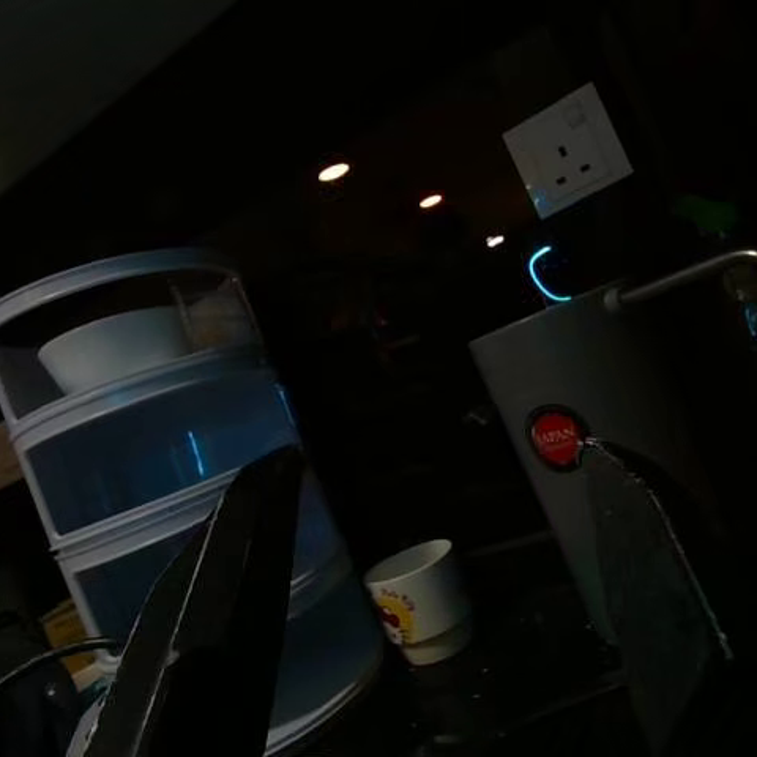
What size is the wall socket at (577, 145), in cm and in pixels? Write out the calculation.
Real size ≈ 8.7 cm
Opposite edges: (521, 175), (612, 128)
Size in the image = √((612 - 521)² + (175 - 128)²) = 102 px
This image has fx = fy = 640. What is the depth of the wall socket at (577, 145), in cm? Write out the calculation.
Depth = focal length × real size / size in the image = 640 × 8.7 / 102 = 54.6 cm
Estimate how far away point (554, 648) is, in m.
0.483
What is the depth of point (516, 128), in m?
0.593
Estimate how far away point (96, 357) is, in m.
0.543
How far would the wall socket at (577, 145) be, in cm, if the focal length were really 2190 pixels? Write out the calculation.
Depth = focal length × real size / size in the image = 2190 × 8.7 / 102 = 186.8 cm
